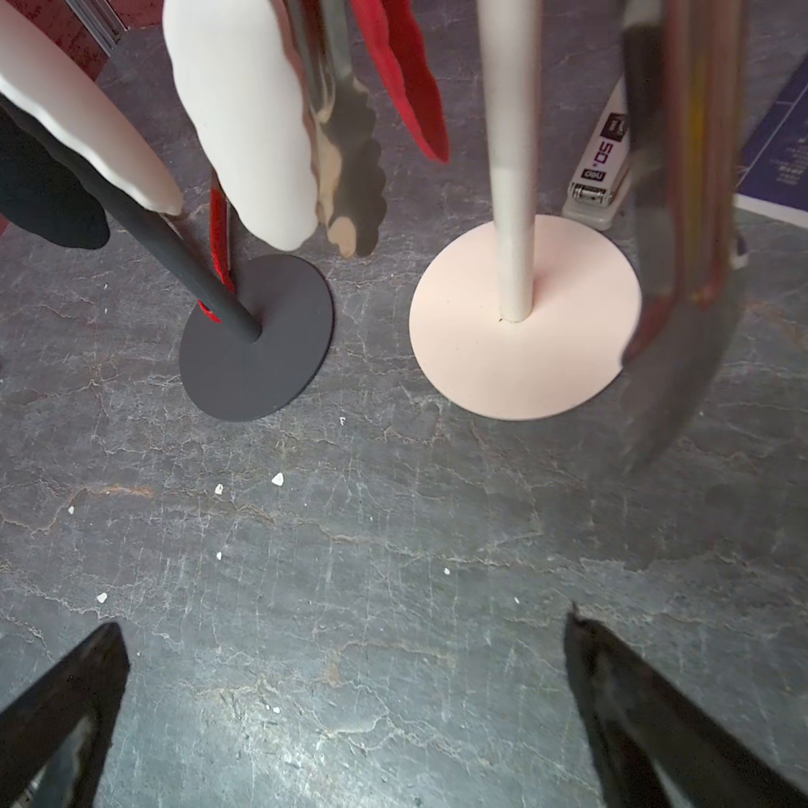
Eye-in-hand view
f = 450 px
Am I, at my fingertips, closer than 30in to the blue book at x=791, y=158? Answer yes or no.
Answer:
Yes
